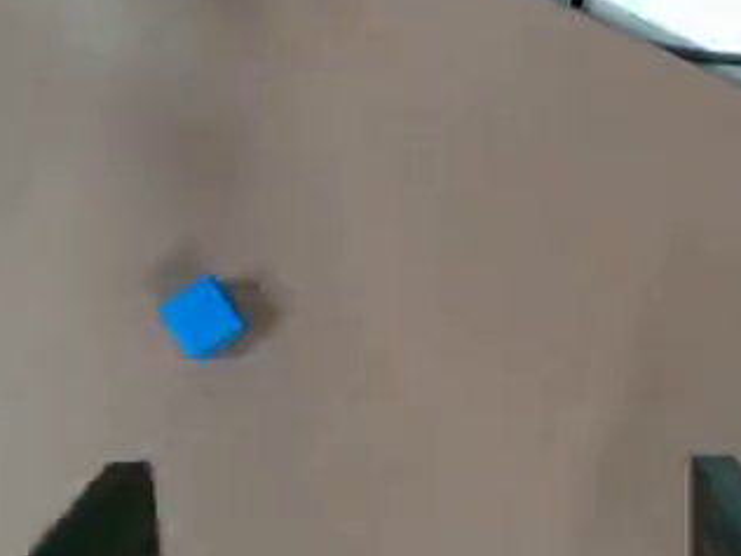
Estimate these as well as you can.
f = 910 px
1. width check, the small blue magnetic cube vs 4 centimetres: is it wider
No.
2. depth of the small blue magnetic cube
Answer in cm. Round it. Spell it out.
Thirty centimetres.
